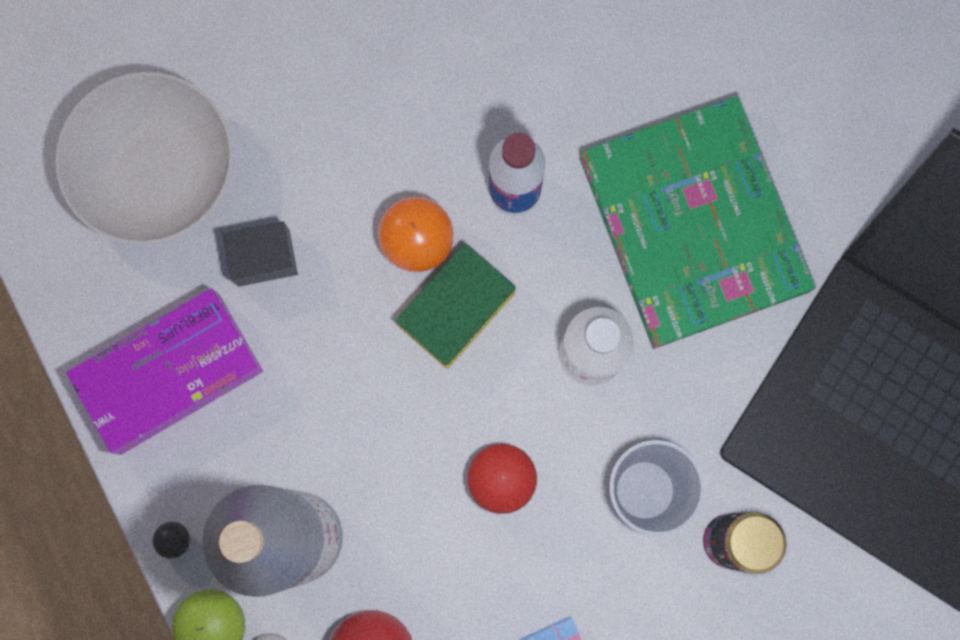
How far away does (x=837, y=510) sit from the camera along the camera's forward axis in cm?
129.6

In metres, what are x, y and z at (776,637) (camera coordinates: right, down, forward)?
(0.282, 0.302, 1.291)

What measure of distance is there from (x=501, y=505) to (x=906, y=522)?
389 millimetres

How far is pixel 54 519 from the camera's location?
207.1cm

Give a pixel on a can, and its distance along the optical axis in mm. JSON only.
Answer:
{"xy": [745, 542], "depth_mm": 1172}

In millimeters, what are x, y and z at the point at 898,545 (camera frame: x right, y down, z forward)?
(398, 214, 1291)

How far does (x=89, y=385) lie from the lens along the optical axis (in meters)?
1.287

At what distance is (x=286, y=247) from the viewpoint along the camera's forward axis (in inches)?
51.34

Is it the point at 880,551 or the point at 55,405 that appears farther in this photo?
the point at 55,405

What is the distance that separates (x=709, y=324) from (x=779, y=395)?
0.098 m

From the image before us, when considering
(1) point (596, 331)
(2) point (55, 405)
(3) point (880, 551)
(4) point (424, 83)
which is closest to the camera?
(1) point (596, 331)

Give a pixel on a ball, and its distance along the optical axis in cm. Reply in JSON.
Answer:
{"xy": [171, 540], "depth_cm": 127.1}

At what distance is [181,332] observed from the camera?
1.294m

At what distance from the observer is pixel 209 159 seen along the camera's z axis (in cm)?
134.9

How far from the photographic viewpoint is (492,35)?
138.0 centimetres

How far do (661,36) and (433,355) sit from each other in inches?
15.86

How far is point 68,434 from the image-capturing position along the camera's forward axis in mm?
2091

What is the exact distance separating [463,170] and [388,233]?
0.394ft

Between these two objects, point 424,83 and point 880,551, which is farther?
point 424,83
